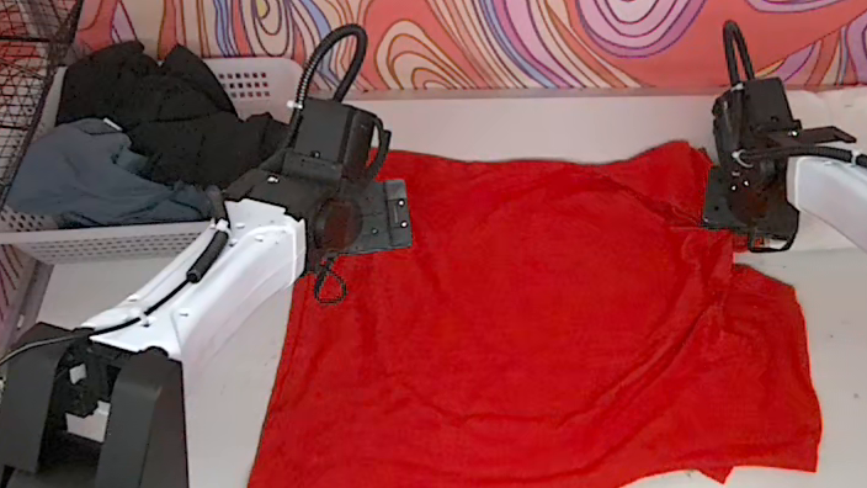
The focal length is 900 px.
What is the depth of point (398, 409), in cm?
93.9
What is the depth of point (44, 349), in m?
0.484
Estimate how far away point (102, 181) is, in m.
1.004
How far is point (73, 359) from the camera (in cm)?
50.9
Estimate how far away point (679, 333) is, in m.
0.980
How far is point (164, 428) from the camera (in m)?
0.485
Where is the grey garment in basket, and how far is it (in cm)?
(84, 175), 101.0 cm
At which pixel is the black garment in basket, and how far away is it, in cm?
(177, 113), 107.9 cm
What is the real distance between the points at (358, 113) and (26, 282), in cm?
59.9
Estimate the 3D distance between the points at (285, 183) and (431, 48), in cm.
58.9
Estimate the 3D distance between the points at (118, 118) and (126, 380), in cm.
66.9
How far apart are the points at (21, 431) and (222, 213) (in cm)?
19.9
